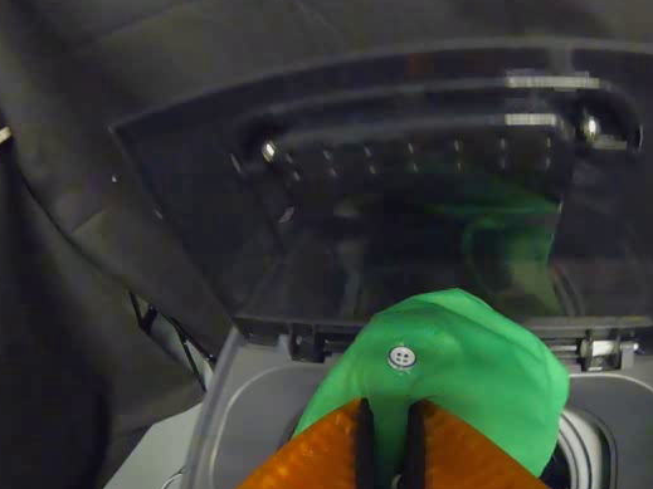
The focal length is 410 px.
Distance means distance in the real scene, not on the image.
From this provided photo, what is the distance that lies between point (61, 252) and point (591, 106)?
0.953 m

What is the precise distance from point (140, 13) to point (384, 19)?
0.350 meters

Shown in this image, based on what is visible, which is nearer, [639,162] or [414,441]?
[414,441]

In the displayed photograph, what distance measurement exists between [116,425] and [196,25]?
115.6 cm

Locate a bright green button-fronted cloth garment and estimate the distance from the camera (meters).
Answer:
(459,363), 0.137 meters

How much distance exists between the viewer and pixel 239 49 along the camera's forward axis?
48.9 centimetres

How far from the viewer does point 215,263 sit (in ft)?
0.979

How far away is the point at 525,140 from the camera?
0.527ft

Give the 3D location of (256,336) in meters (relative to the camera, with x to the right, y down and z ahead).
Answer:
(-0.062, 0.089, 0.343)

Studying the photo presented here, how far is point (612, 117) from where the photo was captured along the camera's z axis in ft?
0.459

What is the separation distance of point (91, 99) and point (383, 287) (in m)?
0.621

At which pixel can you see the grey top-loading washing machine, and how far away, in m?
[647,436], 0.195 m

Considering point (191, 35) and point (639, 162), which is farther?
point (191, 35)

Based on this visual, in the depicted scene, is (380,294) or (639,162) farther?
(380,294)

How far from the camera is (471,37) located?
16.77 inches

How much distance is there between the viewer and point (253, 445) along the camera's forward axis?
0.299m

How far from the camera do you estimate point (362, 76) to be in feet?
0.546

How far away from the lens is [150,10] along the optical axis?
17.88 inches

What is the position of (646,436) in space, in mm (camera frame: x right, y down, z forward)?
(220, 163, 197)
